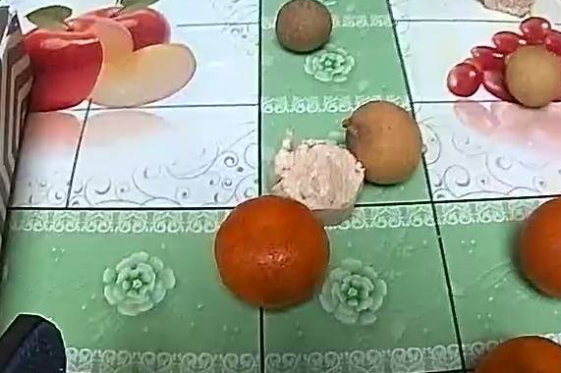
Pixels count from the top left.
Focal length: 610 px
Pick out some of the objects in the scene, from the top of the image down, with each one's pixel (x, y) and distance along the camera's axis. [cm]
- round brown fruit: [381, 134]; 19.3 cm
- white root vegetable piece: [325, 177]; 19.0 cm
- orange fruit: [272, 251]; 16.1 cm

